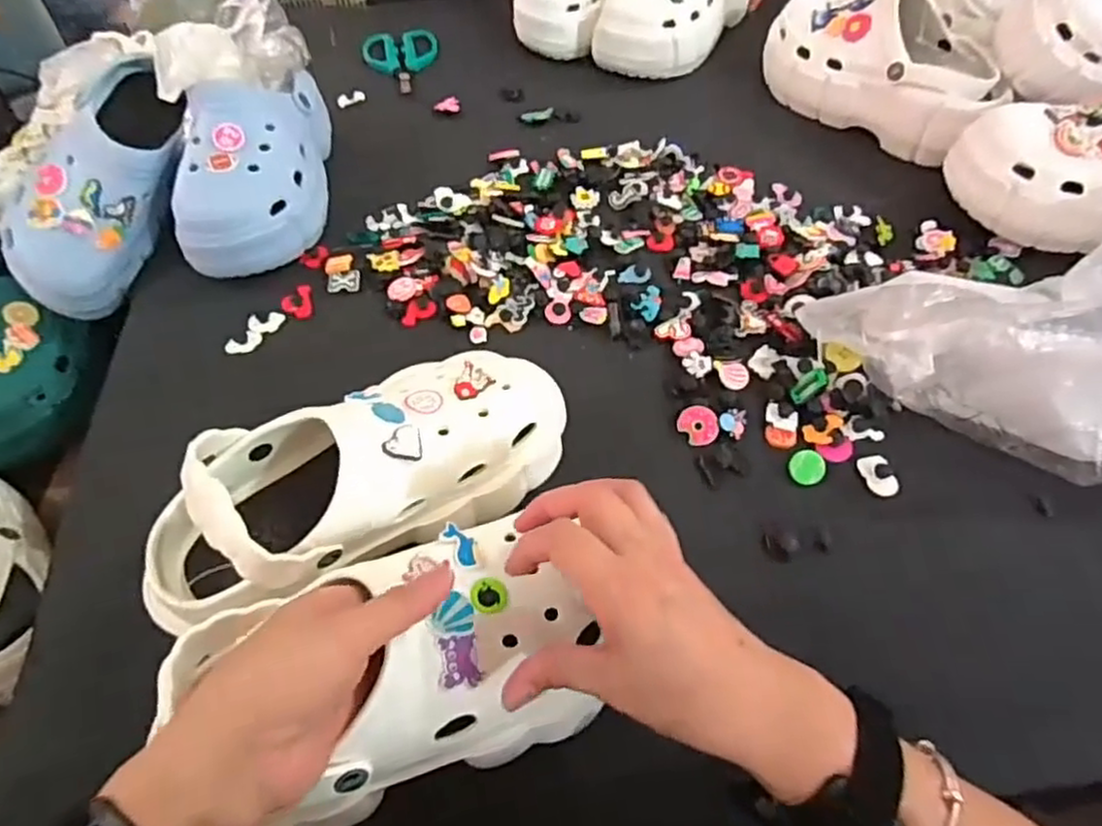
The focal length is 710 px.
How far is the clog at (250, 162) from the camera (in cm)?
64.7
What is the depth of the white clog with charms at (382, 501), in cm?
44.8
